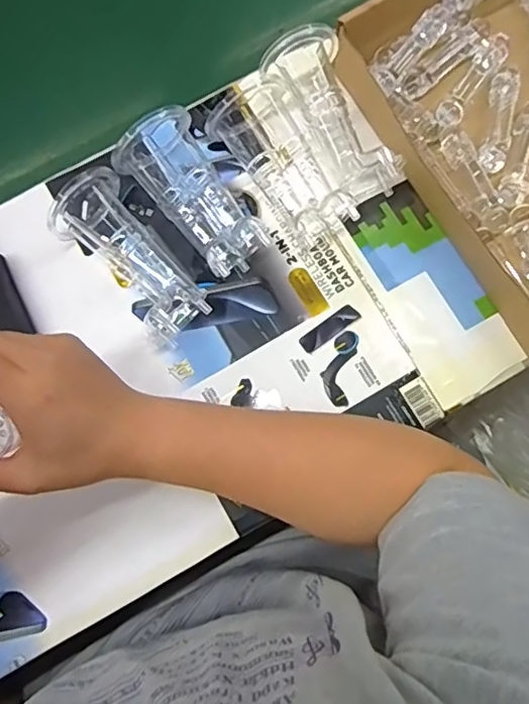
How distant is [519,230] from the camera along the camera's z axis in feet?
1.484

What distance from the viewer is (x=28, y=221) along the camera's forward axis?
0.481m

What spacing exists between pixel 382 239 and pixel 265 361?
0.139m

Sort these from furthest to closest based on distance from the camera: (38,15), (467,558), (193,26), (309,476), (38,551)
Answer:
(193,26) > (38,15) > (38,551) > (309,476) > (467,558)

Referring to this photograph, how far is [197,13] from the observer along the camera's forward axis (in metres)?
0.681

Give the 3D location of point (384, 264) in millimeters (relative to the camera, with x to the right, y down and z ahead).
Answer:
(97, -71, 459)

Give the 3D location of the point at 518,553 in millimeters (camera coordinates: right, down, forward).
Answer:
(127, 101, 284)

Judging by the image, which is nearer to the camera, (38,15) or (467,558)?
(467,558)

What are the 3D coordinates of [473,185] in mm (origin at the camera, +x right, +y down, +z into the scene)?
(174, -139, 471)

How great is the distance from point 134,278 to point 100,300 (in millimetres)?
34

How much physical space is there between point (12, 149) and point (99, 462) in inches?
21.53

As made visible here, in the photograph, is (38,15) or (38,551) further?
(38,15)

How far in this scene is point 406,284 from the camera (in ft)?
1.497

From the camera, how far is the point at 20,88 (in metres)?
0.669

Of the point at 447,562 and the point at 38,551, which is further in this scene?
the point at 38,551

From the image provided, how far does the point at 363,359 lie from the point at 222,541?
6.93 inches

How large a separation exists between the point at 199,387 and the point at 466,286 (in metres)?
0.229

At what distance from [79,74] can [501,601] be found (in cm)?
69.8

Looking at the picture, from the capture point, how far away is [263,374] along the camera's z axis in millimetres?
447

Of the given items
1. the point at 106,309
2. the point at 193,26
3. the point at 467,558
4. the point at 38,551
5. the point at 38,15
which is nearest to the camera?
the point at 467,558

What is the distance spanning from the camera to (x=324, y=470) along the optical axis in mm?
362

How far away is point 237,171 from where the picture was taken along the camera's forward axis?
490 mm

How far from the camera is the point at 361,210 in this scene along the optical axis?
47.0 cm
